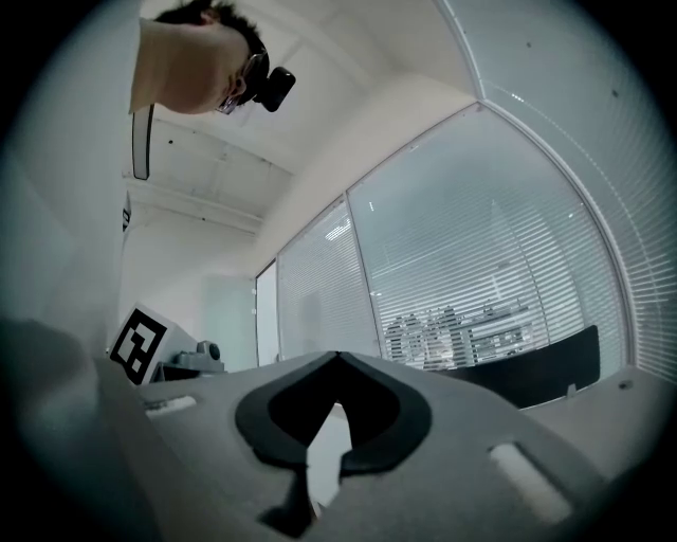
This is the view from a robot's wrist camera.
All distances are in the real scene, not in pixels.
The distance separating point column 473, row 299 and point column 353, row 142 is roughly 1.61 meters.
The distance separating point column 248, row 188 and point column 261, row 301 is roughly 1.86 meters.
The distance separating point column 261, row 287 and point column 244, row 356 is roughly 1.10 meters.
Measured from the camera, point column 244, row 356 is 2.05 meters away.
